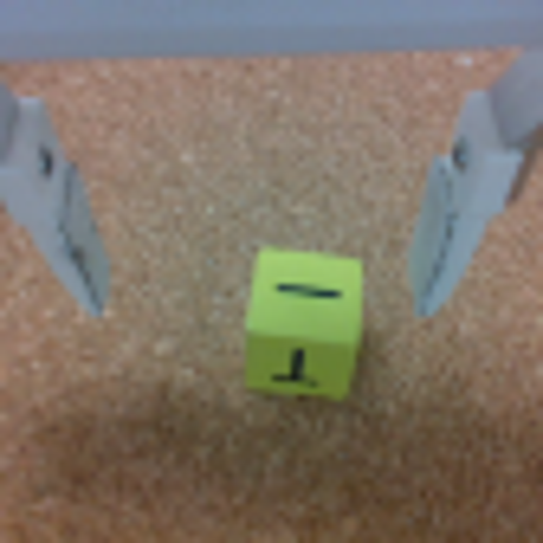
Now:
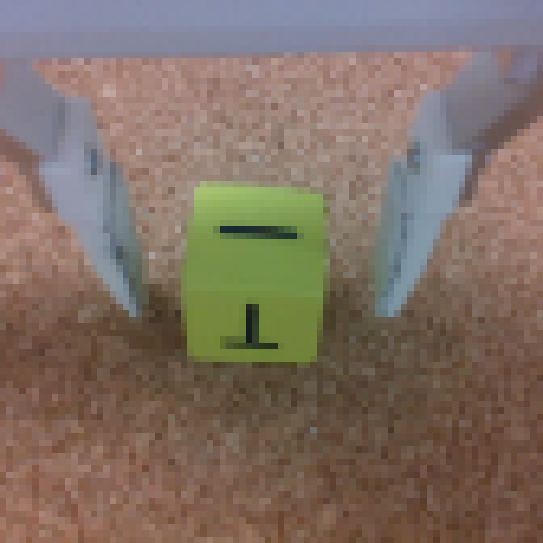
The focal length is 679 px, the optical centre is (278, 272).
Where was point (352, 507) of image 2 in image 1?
[370, 519]
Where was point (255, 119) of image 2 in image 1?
[307, 185]
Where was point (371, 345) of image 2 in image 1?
[394, 386]
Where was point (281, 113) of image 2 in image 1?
[329, 181]
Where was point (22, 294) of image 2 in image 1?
[112, 326]
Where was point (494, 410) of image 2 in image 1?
[494, 447]
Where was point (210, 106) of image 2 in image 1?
[269, 173]
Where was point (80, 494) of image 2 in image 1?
[154, 492]
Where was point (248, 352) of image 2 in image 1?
[293, 386]
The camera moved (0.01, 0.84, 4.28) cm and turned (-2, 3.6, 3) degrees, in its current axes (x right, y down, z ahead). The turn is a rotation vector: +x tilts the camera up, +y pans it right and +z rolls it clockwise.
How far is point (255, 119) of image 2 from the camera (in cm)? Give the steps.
Same point in image 1: (307, 185)
Lens distortion: small
Without the rotation = (307, 185) rotated by (2, -3.6, -3) degrees = (259, 161)
Shift in y = 161 - 119 = 42 px
Pixels from centre = 161 - 272 = -111 px
Depth = (focal length * move down - pixels from centre * move ahead) / shift = (679 * 0.84 - (-111) * 4.28) / 42 = (570.36 - (-475.08)) / 42 = 1045.44 / 42 = 24.9 cm
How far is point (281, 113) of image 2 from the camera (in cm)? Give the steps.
Same point in image 1: (329, 181)
Lens distortion: small
Without the rotation = (329, 181) rotated by (2, -3.6, -3) degrees = (281, 156)
Shift in y = 156 - 113 = 43 px
Pixels from centre = 156 - 272 = -116 px
Depth = (focal length * move down - pixels from centre * move ahead) / shift = (679 * 0.84 - (-116) * 4.28) / 43 = (570.36 - (-496.48)) / 43 = 1066.84 / 43 = 24.8 cm
